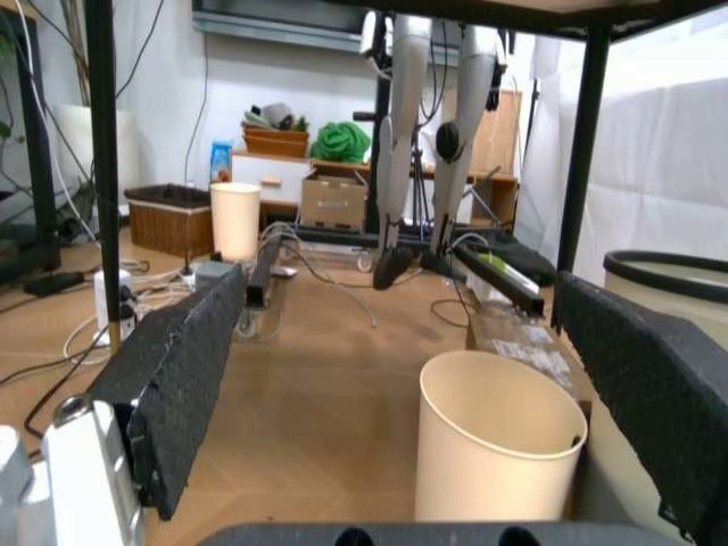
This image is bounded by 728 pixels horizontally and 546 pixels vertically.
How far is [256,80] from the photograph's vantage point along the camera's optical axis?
245.2 centimetres

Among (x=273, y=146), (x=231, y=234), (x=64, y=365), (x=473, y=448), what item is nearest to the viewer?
(x=473, y=448)

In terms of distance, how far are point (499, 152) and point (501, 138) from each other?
0.232 ft

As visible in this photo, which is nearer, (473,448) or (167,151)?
(473,448)

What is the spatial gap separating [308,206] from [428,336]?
3.386 ft

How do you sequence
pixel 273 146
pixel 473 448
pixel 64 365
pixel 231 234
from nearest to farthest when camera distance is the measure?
pixel 473 448 → pixel 64 365 → pixel 231 234 → pixel 273 146

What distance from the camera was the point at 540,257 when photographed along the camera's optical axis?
217.4 cm

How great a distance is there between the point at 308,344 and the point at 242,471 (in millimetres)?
517

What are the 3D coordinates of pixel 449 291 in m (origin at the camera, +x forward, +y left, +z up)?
(1.838, -0.438, -0.074)

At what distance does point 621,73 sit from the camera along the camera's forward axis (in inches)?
63.50

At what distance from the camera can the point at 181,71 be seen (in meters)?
2.405

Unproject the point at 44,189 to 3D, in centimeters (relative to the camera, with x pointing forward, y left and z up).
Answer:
(144.9, 126.7, 24.5)

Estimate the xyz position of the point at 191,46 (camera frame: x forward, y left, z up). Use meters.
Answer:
(2.378, 1.111, 1.101)

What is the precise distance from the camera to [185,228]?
180.4cm

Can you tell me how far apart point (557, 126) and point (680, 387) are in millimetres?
2292

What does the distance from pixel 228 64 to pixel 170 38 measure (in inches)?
14.89

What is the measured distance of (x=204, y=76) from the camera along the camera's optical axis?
2.422 meters

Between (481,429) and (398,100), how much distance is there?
2.339 ft

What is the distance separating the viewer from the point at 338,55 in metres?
2.460

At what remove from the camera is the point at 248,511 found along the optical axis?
665 millimetres

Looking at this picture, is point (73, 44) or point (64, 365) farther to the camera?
point (73, 44)

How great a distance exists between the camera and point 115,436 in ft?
0.225

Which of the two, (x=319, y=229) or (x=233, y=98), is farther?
(x=233, y=98)
